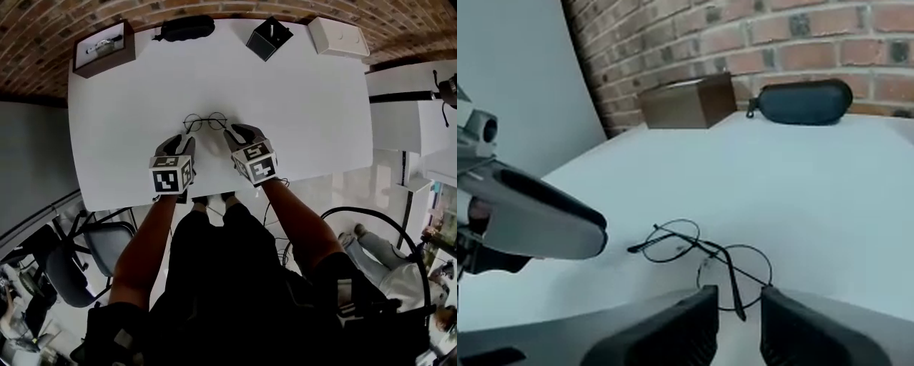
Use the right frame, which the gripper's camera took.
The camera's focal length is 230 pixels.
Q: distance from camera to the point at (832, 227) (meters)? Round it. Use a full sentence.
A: The z-distance from the camera to the point at (832, 227) is 0.16 meters.
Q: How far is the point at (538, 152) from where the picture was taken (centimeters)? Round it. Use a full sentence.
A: The point at (538, 152) appears at a camera distance of 74 centimeters.
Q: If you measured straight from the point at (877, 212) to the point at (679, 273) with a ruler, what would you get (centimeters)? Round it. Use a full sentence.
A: Measured point to point, the point at (877, 212) and the point at (679, 273) are 18 centimeters apart.
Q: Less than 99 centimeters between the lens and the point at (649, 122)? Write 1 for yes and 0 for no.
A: 1
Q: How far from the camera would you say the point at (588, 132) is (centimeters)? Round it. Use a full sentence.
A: Looking through the camera, the point at (588, 132) is about 86 centimeters away.
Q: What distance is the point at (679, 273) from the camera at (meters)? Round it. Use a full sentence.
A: The distance from the camera to the point at (679, 273) is 0.18 meters.
